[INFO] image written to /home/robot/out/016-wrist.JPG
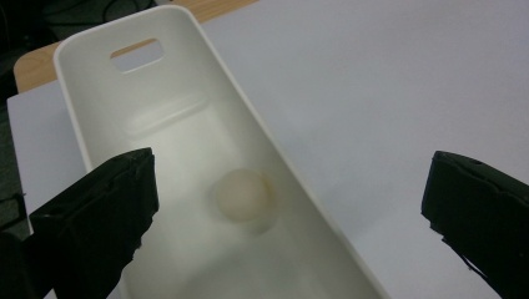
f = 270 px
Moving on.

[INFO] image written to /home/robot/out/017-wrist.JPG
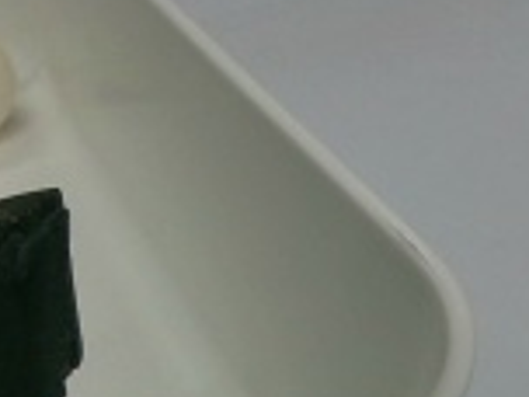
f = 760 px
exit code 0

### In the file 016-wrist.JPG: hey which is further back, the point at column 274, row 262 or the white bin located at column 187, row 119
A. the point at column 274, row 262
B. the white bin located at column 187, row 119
B.

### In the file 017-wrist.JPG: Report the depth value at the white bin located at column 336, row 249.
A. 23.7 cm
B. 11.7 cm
B.

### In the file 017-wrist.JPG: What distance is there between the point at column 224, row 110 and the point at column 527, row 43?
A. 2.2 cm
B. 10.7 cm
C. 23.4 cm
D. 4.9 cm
C.

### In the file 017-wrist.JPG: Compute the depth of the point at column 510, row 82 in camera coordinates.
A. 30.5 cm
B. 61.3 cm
A.

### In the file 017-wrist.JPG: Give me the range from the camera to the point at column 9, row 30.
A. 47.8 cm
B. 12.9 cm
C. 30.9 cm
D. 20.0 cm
C.

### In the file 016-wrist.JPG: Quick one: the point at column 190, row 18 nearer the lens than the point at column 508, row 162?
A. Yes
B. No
A.

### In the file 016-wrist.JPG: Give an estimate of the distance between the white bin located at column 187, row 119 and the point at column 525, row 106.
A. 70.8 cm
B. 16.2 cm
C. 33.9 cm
C.

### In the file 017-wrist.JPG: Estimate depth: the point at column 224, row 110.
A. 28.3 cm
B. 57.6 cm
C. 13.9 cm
C.

